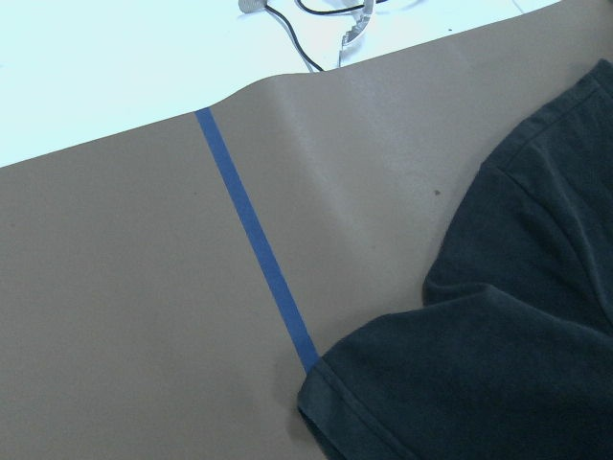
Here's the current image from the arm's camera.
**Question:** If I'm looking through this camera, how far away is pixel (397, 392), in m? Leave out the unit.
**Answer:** 0.238

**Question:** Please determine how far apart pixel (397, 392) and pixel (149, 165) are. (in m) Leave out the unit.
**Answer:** 0.201

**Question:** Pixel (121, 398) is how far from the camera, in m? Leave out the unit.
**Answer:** 0.229

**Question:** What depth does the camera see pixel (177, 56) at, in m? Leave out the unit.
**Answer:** 0.455

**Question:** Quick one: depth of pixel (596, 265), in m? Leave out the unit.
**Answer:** 0.273

